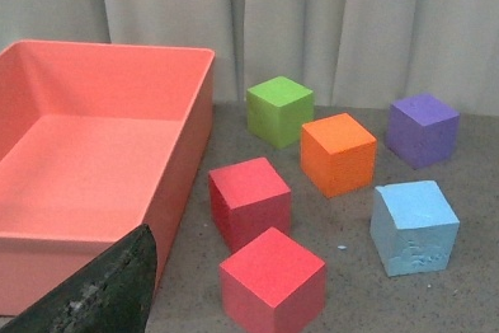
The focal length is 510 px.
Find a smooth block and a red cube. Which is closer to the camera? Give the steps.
Smooth block: at (273, 281), depth ≈ 37.6 cm
Red cube: at (250, 198), depth ≈ 45.2 cm
Depths: 37.6 < 45.2
Answer: smooth block
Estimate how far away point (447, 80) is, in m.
0.703
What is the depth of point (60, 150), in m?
0.597
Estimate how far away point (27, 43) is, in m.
0.606
